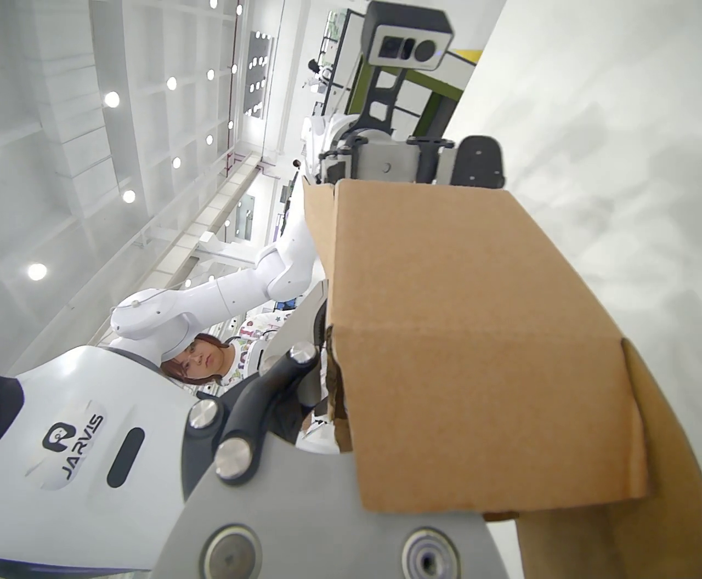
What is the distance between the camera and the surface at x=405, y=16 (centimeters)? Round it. roughly 18 cm
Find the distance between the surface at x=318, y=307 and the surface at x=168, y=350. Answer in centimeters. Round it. roughly 54 cm
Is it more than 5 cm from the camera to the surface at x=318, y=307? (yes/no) yes
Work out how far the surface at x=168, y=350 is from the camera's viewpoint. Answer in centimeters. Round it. roughly 50 cm
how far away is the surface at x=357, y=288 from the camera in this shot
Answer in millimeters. roughly 73 mm
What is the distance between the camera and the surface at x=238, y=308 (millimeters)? roughly 542 mm
